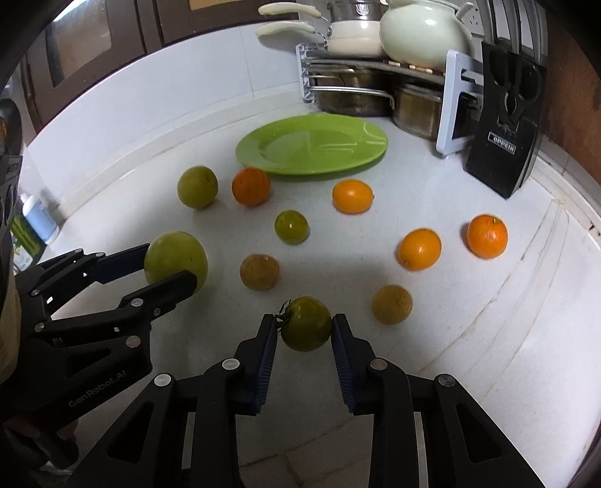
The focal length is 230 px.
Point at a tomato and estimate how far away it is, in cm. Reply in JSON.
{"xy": [305, 331], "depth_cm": 10.9}
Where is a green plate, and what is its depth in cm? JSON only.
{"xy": [314, 143], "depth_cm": 32.0}
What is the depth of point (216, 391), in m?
0.06
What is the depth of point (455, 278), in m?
0.16
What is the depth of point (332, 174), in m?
0.26
